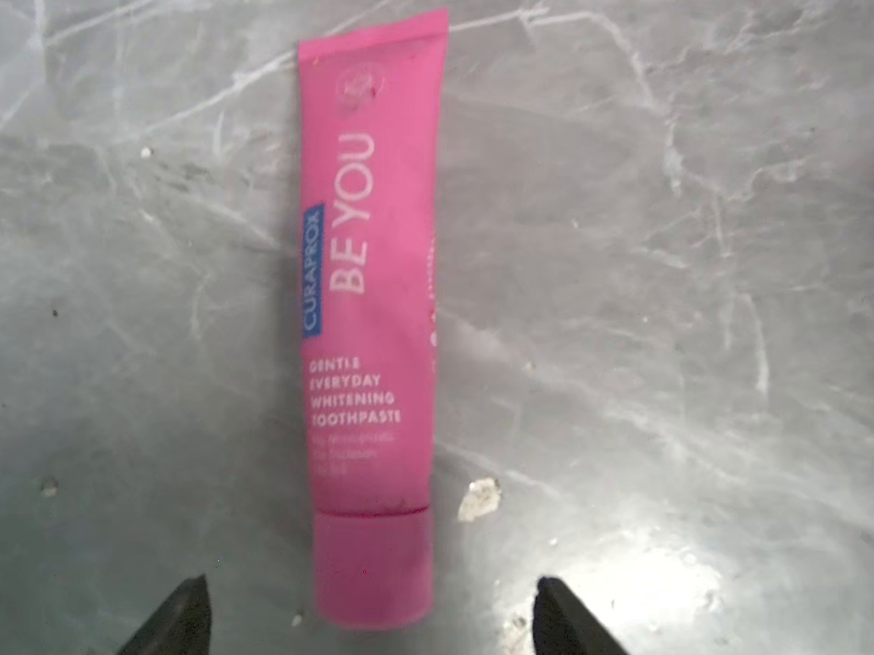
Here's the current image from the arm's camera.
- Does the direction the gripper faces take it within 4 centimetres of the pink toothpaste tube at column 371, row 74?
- Nope
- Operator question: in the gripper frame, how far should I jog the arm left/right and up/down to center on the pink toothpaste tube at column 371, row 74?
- Left 0.3 centimetres / up 9.0 centimetres
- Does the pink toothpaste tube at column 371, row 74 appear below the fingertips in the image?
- Nope
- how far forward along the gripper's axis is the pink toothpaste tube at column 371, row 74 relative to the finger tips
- ~7.8 centimetres
